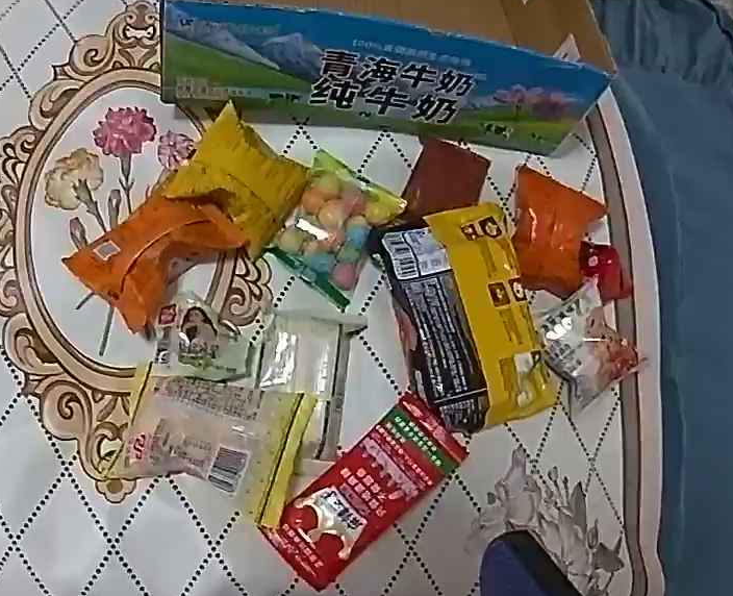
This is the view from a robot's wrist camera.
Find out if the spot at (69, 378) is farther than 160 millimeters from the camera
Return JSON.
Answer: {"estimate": true}
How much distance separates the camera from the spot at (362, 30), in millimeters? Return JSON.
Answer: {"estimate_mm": 402}
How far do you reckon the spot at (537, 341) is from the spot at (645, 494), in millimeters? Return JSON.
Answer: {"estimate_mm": 173}
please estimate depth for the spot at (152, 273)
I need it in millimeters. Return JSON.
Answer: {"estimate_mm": 411}
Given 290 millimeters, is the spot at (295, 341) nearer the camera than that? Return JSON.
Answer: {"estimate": false}
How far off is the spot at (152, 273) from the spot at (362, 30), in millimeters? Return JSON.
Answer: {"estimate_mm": 217}
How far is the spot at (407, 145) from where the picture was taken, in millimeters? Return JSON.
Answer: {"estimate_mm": 524}
